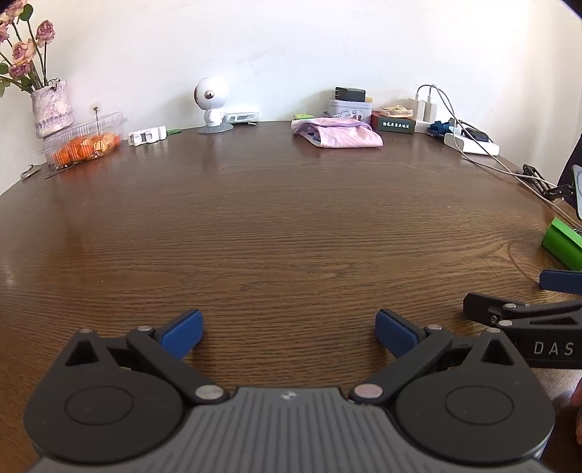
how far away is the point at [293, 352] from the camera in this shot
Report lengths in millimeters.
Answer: 142 mm
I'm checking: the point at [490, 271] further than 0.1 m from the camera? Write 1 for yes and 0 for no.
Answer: 1
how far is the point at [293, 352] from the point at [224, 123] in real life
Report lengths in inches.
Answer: 23.4 in
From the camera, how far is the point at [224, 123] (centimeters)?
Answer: 59.3 cm
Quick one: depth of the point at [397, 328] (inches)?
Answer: 4.5 in
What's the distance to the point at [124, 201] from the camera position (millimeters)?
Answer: 301 mm
